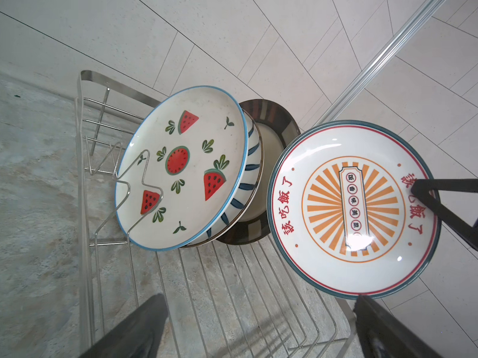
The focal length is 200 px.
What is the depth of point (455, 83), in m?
0.577
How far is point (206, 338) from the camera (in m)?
0.254
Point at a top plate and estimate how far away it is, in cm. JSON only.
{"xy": [192, 133], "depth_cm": 26.9}
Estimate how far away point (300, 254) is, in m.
0.216
